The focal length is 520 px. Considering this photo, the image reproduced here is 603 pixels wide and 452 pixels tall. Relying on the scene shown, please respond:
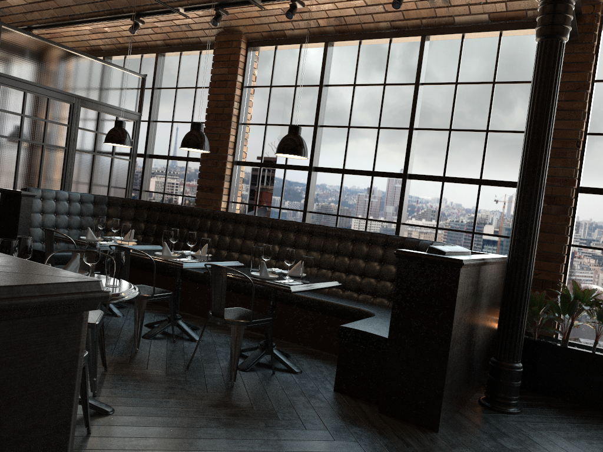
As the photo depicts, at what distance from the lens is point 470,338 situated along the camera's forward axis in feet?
12.9

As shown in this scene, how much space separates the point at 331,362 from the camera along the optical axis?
15.6 feet

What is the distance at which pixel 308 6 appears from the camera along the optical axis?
603cm

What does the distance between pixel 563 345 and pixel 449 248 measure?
5.28 ft

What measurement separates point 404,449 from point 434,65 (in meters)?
4.19

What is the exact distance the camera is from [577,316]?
4.62 m

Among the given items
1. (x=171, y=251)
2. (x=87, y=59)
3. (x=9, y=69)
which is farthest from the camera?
(x=87, y=59)

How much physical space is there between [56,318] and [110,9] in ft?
21.7

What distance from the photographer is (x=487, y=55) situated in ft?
18.0

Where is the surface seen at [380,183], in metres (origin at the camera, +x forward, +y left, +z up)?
(6.06, -0.91, 0.50)

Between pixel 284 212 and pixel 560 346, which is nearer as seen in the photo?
pixel 560 346

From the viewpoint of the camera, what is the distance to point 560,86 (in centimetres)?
494

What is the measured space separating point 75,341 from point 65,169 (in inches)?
263

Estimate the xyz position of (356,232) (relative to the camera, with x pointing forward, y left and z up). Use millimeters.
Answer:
(5586, -589, -66)

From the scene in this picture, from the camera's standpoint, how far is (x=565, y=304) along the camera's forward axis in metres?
4.59

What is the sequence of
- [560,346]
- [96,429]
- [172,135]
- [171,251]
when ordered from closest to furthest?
[96,429]
[560,346]
[171,251]
[172,135]

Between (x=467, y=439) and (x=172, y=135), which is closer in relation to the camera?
(x=467, y=439)

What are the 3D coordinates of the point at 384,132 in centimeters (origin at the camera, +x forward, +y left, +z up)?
(605, -97, 108)

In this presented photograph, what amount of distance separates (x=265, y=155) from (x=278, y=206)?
2.38ft

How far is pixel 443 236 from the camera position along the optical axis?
565cm

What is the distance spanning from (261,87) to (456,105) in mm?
2634

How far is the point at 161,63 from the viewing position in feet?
26.1

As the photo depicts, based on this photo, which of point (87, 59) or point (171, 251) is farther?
point (87, 59)
